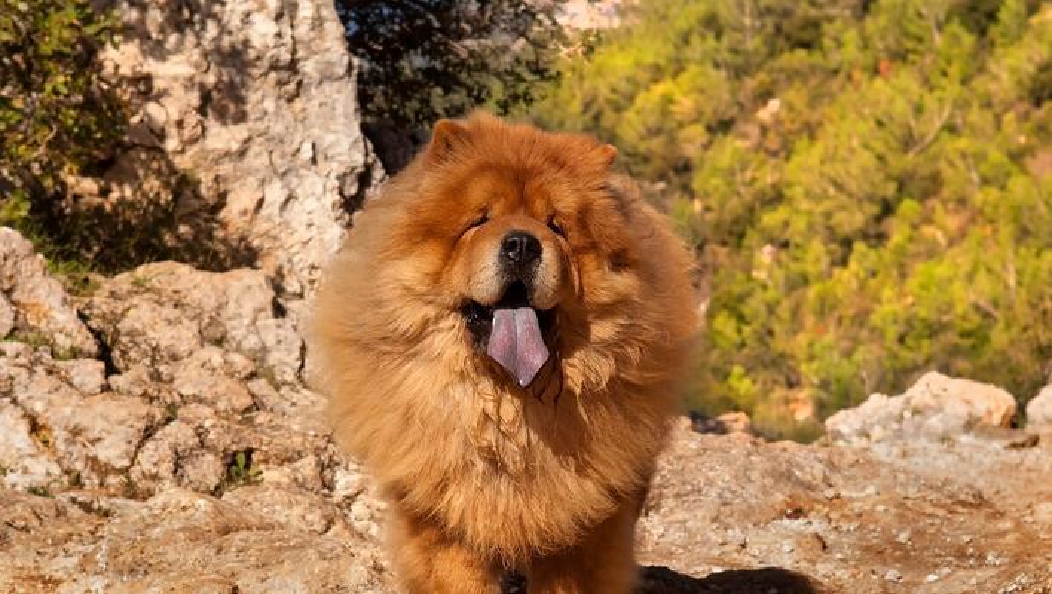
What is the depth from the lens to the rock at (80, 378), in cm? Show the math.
Opposite edges: (55, 366), (105, 366)
Physical span parallel to the image plane ~ 23.3 cm
Apparent span = 105 - 55 = 50 px
Focal length ~ 1280 px
Distance from the camera = focal length * physical span / apparent span = 1280 * 23.3 / 50 = 596.5 cm
